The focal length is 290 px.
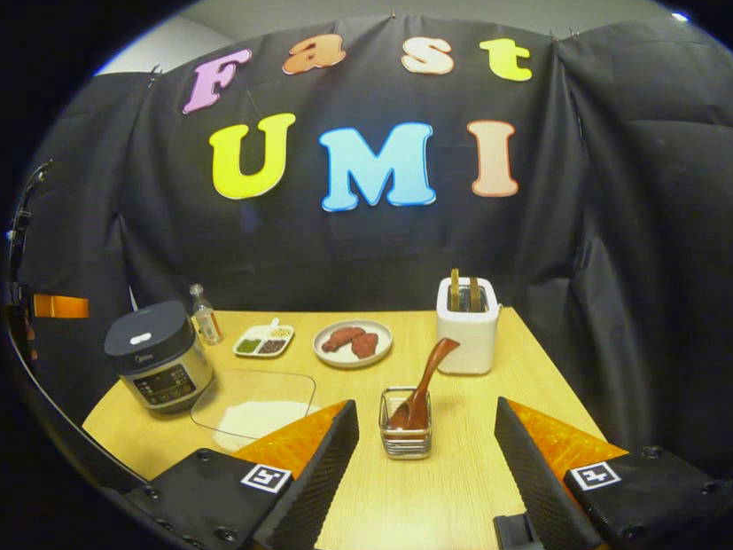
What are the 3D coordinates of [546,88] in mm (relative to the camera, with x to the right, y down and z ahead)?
(647, -880, 717)

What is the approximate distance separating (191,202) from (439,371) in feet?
3.394

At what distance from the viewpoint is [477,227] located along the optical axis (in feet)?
2.902

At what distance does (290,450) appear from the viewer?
3.52 inches

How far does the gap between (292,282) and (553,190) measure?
1001 millimetres

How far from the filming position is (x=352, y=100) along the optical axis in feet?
2.524

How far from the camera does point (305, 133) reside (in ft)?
2.642

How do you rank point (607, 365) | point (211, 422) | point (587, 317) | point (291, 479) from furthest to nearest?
point (587, 317), point (607, 365), point (211, 422), point (291, 479)

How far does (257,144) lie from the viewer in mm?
811

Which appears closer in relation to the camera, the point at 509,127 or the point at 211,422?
the point at 211,422

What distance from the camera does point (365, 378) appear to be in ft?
1.883

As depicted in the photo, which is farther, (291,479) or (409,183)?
(409,183)

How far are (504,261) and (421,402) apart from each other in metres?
0.747

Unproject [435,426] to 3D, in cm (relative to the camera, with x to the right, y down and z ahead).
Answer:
(10.7, 29.6, 41.3)

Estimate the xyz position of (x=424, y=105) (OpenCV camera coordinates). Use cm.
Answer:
(15.7, -64.4, 77.0)

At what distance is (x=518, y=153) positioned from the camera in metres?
0.808

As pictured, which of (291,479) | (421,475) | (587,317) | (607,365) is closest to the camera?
(291,479)

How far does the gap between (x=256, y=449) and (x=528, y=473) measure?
108mm

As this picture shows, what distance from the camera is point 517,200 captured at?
2.832ft

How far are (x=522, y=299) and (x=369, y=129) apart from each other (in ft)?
2.881

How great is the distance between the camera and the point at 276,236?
0.912m

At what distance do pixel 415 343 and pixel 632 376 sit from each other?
73.2 cm

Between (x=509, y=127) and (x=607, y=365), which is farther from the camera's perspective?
(x=509, y=127)
